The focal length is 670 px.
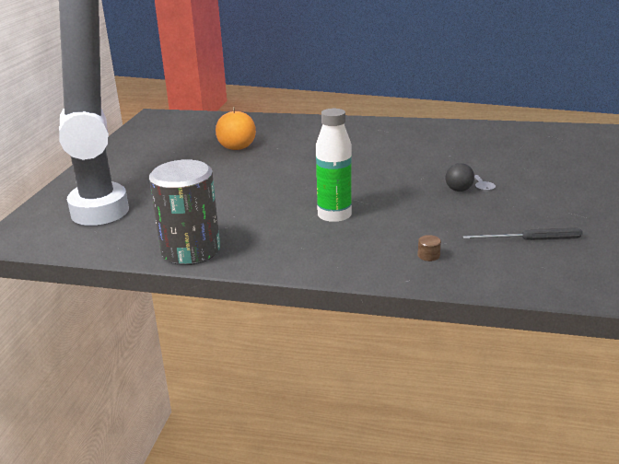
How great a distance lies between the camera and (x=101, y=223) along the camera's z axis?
899mm

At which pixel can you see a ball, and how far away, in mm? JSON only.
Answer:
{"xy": [460, 177], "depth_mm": 939}

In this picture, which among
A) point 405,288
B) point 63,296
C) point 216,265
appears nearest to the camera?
point 405,288

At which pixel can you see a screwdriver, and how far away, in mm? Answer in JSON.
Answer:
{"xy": [540, 234], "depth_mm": 831}

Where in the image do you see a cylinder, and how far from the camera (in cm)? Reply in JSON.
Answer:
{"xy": [429, 248], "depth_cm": 79.1}

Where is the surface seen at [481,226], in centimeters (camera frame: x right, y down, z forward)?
(21.9, -0.6, 87.1)

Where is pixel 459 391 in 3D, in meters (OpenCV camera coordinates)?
(0.399, 0.426, 1.815)

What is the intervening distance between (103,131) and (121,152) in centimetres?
29.5

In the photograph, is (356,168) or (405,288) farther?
(356,168)

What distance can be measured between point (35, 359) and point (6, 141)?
14.84 inches

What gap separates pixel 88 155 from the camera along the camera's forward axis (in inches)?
33.81

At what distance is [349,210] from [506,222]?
0.662ft

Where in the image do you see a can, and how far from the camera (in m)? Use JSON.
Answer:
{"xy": [185, 211], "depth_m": 0.769}

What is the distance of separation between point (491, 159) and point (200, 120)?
542mm

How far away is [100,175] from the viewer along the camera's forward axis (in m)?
0.889

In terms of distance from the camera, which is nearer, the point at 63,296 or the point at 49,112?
the point at 49,112

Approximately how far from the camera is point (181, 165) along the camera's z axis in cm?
79.8

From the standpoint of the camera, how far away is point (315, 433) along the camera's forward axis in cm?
169.4

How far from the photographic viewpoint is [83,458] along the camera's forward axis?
1.324 meters

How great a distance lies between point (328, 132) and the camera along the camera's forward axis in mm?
845

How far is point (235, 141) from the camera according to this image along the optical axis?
1.098m
